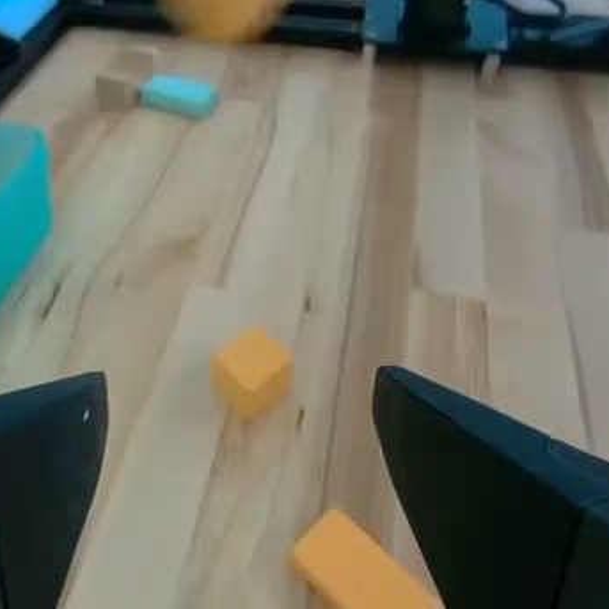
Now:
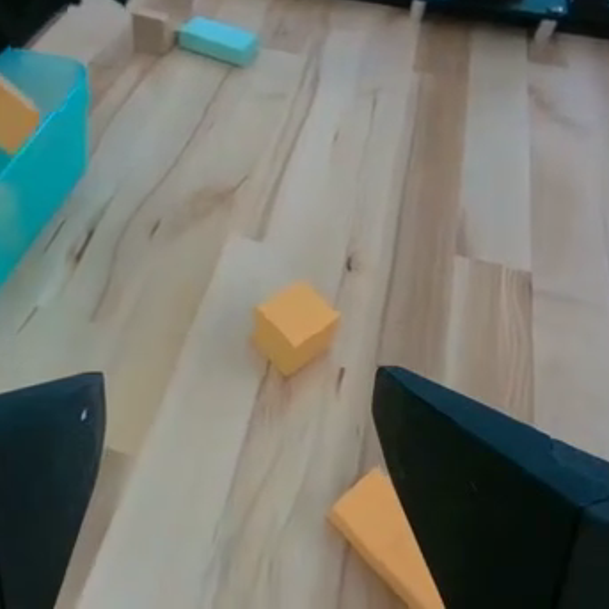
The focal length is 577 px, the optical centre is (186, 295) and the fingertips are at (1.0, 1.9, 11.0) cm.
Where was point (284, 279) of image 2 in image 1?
[243, 324]
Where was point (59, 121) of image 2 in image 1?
[20, 185]
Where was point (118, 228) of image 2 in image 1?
[82, 283]
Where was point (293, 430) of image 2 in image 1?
[255, 473]
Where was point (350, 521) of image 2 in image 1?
[310, 565]
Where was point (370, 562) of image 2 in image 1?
[335, 604]
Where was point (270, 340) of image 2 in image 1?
[229, 385]
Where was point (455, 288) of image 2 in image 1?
[411, 321]
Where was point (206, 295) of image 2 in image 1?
[169, 344]
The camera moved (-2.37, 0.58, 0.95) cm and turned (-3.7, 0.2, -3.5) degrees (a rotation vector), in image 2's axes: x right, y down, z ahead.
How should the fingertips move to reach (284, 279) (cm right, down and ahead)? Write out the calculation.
In image 1: (243, 324)
Lens distortion: small
Without the rotation = (243, 324) rotated by (3.7, -0.2, 3.5) degrees = (240, 290)
Shift in x = 240 - 284 = -44 px
Pixels from centre = 240 - 186 = 54 px
Depth = (focal length * move right - pixels from centre * move ahead) / shift = (577 * (-2.37) - 54 * 0.95) / (-44) = (-1367.49 - 51.3) / (-44) = -1418.79 / (-44) = 32.2 cm
Right of the camera = (x - centre x) * depth / focal length = (284 - 186) * 32.2 / 577 = 5.5 cm
Down from the camera = (y - centre y) * depth / focal length = (279 - 295) * 32.2 / 577 = -0.9 cm
Offset = (right, down, depth) - fingertips = (5.5, -0.9, 32.2) - (1.0, 1.9, 11.0) = (4.5, -2.8, 21.2) cm
Between the fingers? no
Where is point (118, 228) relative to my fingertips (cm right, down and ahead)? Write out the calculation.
In image 1: (82, 283)
Lens distortion: small
Without the rotation = (82, 283) rotated by (3.7, -0.2, 3.5) degrees = (82, 239)
Shift in x = 82 - 118 = -36 px
Pixels from centre = 82 - 186 = -104 px
Depth = (focal length * move right - pixels from centre * move ahead) / shift = (577 * (-2.37) - (-104) * 0.95) / (-36) = (-1367.49 - (-98.8)) / (-36) = -1268.69 / (-36) = 35.2 cm
Right of the camera = (x - centre x) * depth / focal length = (118 - 186) * 35.2 / 577 = -4.1 cm
Down from the camera = (y - centre y) * depth / focal length = (228 - 295) * 35.2 / 577 = -4.1 cm
Offset = (right, down, depth) - fingertips = (-4.1, -4.1, 35.2) - (1.0, 1.9, 11.0) = (-5.1, -6.0, 24.2) cm
Between the fingers? no
